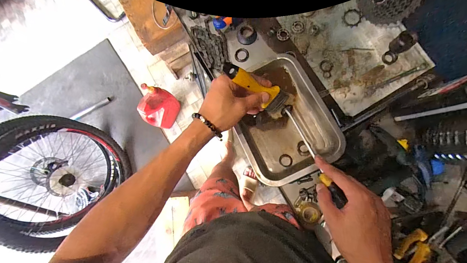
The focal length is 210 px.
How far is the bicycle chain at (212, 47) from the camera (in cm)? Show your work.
Edges: (200, 25), (219, 69)
Real size ≈ 11.5 cm
Size in the image = √((219 − 200)² + (69 − 25)²) = 48 px
Depth = focal length × real size / size in the image = 210 × 11.5 / 48 = 50.3 cm
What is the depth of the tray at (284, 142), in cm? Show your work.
Edges: (248, 66), (309, 174)
Real size ≈ 26.6 cm
Size in the image = √((309 − 248)² + (174 − 66)²) = 124 px
Depth = focal length × real size / size in the image = 210 × 26.6 / 124 = 45.0 cm
